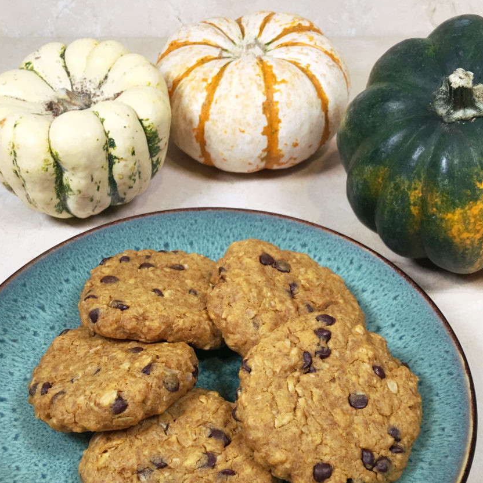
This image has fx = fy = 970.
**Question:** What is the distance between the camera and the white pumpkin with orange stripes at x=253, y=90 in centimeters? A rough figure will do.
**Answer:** 50 centimeters.

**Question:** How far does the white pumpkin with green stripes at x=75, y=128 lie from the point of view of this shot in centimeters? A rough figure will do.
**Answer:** 46 centimeters.

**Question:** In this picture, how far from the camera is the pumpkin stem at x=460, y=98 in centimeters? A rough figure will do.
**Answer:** 44 centimeters.

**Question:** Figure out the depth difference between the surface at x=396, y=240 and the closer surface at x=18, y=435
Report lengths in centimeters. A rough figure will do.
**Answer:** 7 centimeters.

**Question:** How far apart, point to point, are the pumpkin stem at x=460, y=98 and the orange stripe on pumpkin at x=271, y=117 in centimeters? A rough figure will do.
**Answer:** 11 centimeters.

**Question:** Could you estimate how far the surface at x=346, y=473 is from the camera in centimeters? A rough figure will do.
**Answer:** 37 centimeters.

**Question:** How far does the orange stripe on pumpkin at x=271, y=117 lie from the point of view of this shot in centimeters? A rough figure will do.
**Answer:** 51 centimeters.

